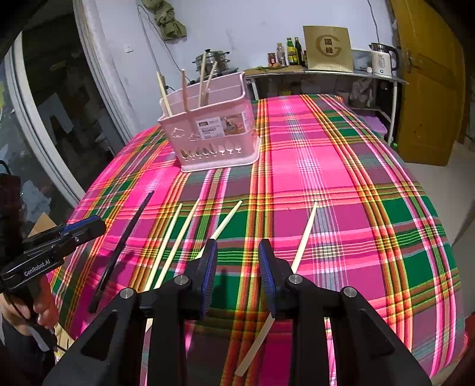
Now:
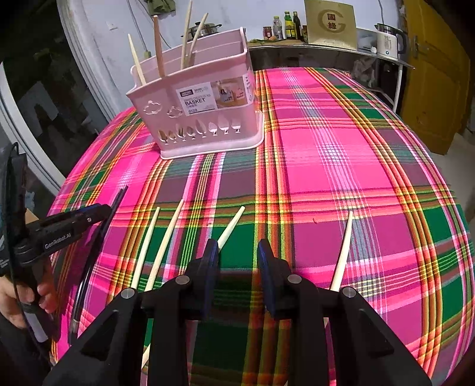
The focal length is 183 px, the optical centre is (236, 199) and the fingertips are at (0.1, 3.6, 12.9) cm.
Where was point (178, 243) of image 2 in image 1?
[195, 225]
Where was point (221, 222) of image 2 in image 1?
[225, 211]
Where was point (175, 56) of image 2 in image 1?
[194, 94]
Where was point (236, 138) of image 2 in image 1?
[238, 157]
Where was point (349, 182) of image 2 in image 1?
[318, 184]
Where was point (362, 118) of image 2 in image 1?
[339, 137]
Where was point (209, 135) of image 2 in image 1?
[219, 155]
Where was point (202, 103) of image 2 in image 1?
[214, 131]
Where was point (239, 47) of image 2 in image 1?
[239, 89]
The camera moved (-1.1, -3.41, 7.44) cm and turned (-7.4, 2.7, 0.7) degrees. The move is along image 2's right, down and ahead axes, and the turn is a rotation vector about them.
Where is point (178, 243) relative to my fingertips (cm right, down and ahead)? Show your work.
Match in image 1: (195, 225)
Lens distortion: small
Without the rotation = (195, 225) rotated by (7.4, -2.7, -0.7) degrees = (186, 202)
Disparity in y = 202 − 243 = -41 px
Pixels from centre = 202 − 199 = 3 px
Depth = (focal length × move down − pixels from centre × move ahead) ÷ disparity = (183 × (-3.41) − 3 × 7.44) ÷ (-41) = (-624.03 − 22.32) ÷ (-41) = -646.35 ÷ (-41) = 15.8 cm
Right of the camera ≈ -5.3 cm
Down from the camera ≈ 4.0 cm
Offset = (right, down, depth) − fingertips = (-5.3, 4.0, 15.8) − (0.1, 3.6, 12.9) = (-5.4, 0.4, 2.9) cm
Would the fingertips close on that exact spot? no
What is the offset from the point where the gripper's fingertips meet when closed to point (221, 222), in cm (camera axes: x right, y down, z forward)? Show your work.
Match in image 1: (225, 211)
Lens distortion: small
Without the rotation = (225, 211) rotated by (7.4, -2.7, -0.7) degrees = (216, 188)
Disparity in y = 188 − 222 = -34 px
Pixels from centre = 188 − 199 = -11 px
Depth = (focal length × move down − pixels from centre × move ahead) ÷ disparity = (183 × (-3.41) − (-11) × 7.44) ÷ (-34) = (-624.03 − (-81.84)) ÷ (-34) = -542.19 ÷ (-34) = 15.9 cm
Right of the camera = (x − centre x) × depth ÷ focal length = (221 − 236) × 15.9 ÷ 183 = -1.3 cm
Down from the camera = (y − centre y) × depth ÷ focal length = (222 − 199) × 15.9 ÷ 183 = 2.0 cm
Offset = (right, down, depth) − fingertips = (-1.3, 2.0, 15.9) − (0.1, 3.6, 12.9) = (-1.4, -1.6, 3.0) cm
Would the fingertips close on that exact spot? no
